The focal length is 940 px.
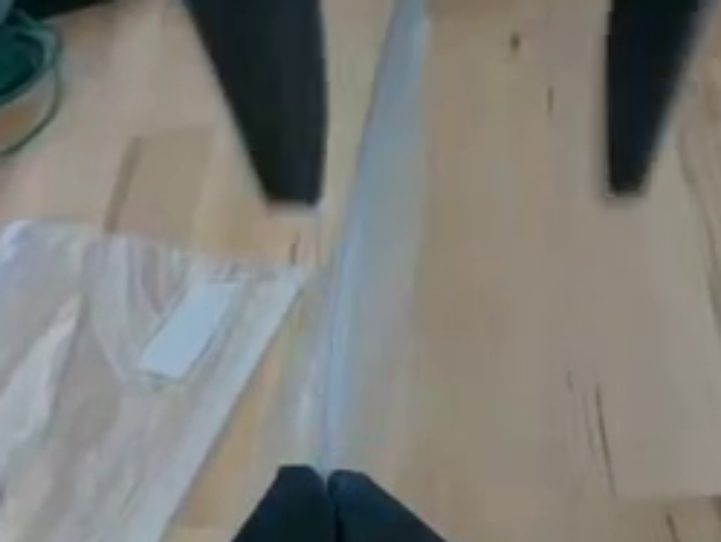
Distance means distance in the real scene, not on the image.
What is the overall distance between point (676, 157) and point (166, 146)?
206 mm

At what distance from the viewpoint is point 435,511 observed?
0.866ft

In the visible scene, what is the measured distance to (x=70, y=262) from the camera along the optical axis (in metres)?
0.376

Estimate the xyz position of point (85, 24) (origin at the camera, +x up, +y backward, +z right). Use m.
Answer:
(0.132, -0.500, -0.148)

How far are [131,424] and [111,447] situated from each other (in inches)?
0.41

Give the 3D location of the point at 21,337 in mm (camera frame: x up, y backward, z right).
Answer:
(-26, -353, -133)

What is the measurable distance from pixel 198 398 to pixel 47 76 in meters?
0.244

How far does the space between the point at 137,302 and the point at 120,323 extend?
1.0 cm

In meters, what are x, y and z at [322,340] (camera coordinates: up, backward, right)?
(-0.023, -0.312, -0.013)

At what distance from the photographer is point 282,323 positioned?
1.068 feet

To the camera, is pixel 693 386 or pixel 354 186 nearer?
pixel 693 386

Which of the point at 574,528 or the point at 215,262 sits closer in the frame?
the point at 574,528

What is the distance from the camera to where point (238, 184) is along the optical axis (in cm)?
38.1

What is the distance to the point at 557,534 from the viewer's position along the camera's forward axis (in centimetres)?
25.2

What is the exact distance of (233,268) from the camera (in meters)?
0.349

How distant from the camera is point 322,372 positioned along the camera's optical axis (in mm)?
304

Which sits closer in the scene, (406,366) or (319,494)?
(319,494)

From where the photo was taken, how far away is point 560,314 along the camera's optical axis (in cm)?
29.9

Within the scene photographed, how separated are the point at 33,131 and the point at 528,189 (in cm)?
24.5

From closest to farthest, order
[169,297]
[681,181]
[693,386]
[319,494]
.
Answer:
[319,494] < [693,386] < [681,181] < [169,297]

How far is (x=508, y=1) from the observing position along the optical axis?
1.352 ft

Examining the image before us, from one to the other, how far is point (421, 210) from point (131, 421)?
0.127 metres

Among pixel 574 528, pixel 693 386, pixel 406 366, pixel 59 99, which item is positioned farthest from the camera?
pixel 59 99
